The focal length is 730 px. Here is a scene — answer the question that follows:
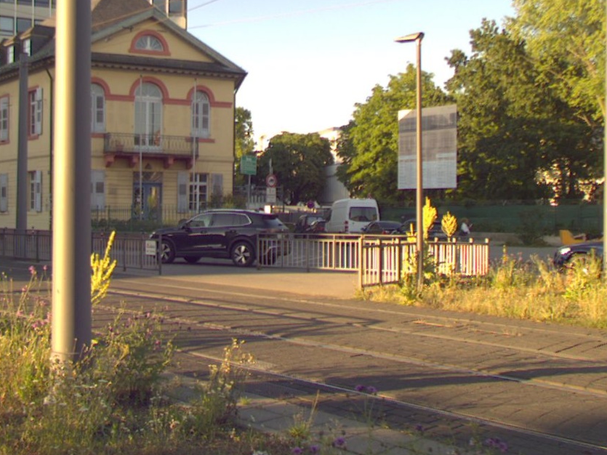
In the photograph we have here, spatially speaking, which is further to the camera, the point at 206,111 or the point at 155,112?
the point at 155,112

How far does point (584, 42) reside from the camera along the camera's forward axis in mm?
61889

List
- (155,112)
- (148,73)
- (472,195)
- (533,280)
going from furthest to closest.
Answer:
1. (472,195)
2. (155,112)
3. (148,73)
4. (533,280)

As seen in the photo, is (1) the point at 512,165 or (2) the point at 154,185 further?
(1) the point at 512,165

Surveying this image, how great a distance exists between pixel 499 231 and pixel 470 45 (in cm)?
1952

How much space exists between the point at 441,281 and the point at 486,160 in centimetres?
4828

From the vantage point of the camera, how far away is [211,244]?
2109cm

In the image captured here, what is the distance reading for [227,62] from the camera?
37.3 meters

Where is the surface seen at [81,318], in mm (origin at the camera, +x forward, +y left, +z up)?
(10077, 3181, -1280)

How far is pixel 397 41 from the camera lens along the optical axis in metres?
13.9

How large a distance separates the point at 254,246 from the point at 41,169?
1825 centimetres

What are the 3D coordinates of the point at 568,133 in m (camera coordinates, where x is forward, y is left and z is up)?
(58.07, -19.53, 6.92)

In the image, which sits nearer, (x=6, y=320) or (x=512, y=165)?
(x=6, y=320)

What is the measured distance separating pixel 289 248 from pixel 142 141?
23.1m

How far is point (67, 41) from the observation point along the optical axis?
16.1 feet

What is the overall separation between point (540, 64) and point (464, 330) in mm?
55974

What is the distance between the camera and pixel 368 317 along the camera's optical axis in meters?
11.0

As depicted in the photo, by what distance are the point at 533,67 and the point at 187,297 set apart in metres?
54.2

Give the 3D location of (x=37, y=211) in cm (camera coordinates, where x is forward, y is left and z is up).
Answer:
(3464, 1324, 77)

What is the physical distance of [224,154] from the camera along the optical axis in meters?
37.9

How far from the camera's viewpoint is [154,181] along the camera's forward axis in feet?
123

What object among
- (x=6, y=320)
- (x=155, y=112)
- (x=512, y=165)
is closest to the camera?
(x=6, y=320)

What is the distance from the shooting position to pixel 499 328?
10.3 meters
